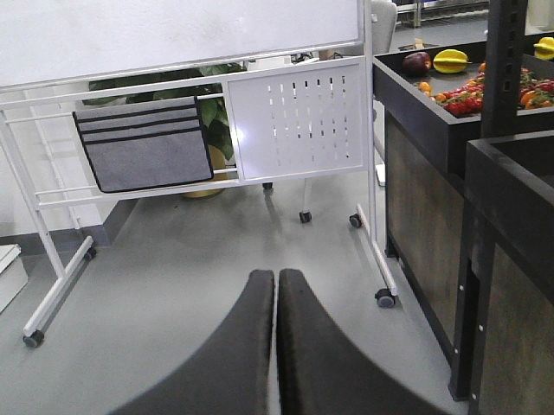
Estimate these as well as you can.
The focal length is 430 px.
Question: For my depth test, please say which of the surface at (x=212, y=23) and the surface at (x=68, y=309) is the farther object.
Answer: The surface at (x=68, y=309)

Question: Give the 3D distance separating the surface at (x=497, y=251) and the surface at (x=371, y=153). I need it in inches.
Answer: 29.0 inches

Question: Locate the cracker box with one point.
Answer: Can't see any cracker box

